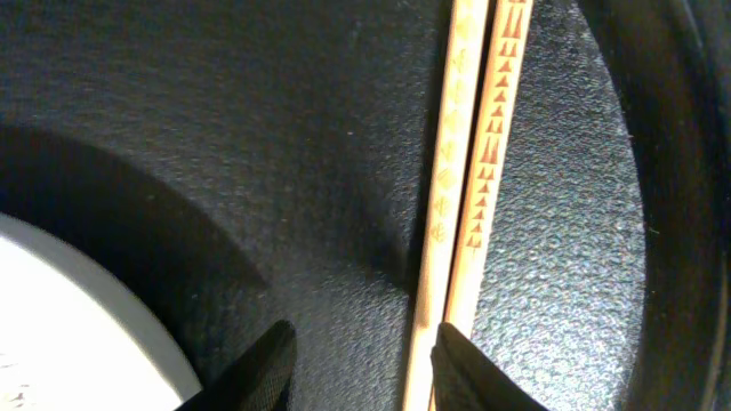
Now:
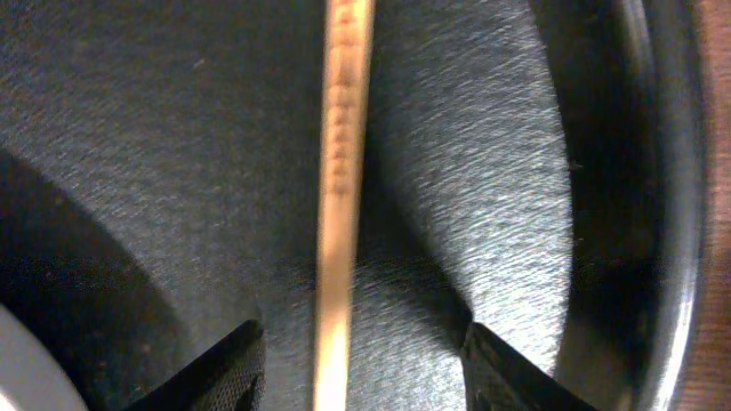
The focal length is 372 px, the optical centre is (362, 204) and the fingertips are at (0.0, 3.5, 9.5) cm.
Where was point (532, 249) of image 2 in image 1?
[609, 297]
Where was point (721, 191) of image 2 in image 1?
out of view
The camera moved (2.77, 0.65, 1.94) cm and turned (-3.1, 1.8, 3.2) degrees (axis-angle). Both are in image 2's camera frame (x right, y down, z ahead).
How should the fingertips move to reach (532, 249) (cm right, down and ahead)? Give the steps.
In image 1: (609, 297)
Lens distortion: small
With the camera's turn undone = (609, 297) rotated by (3.1, -1.8, -3.2) degrees = (594, 261)
Shift in x = 594 - 532 = 62 px
Pixels from centre = 594 - 362 = 232 px
Depth = (focal length · move right - pixels from centre · move ahead) / shift = (372 · 2.77 - 232 · 1.94) / 62 = (1030.44 - 450.08) / 62 = 580.36 / 62 = 9.4 cm
Right of the camera = (x - centre x) · depth / focal length = (532 - 362) · 9.4 / 372 = 4.3 cm
Down from the camera = (y - centre y) · depth / focal length = (249 - 204) · 9.4 / 372 = 1.1 cm
From the fingertips = (right, down, depth) - fingertips = (4.3, 1.1, 9.4) - (0.0, 3.5, 9.5) = (4.3, -2.4, -0.1) cm
Between the fingers? no
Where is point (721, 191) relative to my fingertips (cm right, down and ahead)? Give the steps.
In image 1: out of view, so can't triangulate
Estimated depth ≈ 8.9 cm
Right of the camera = (x - centre x) · depth / focal length = (721 - 362) · 8.9 / 372 = 8.6 cm
Down from the camera = (y - centre y) · depth / focal length = (191 - 204) · 8.9 / 372 = -0.3 cm
From the fingertips = (right, down, depth) - fingertips = (8.6, -0.3, 8.9) - (0.0, 3.5, 9.5) = (8.6, -3.8, -0.6) cm
Between the fingers? no
